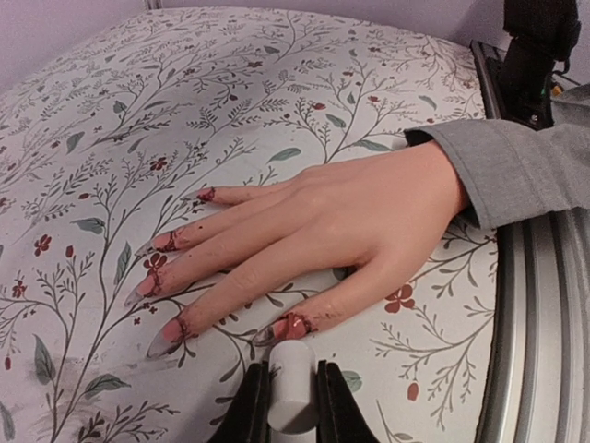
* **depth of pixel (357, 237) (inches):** 6
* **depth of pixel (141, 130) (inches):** 10
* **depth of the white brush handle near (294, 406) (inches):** 3
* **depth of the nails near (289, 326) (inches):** 5
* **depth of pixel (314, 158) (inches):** 9
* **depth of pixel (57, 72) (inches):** 15
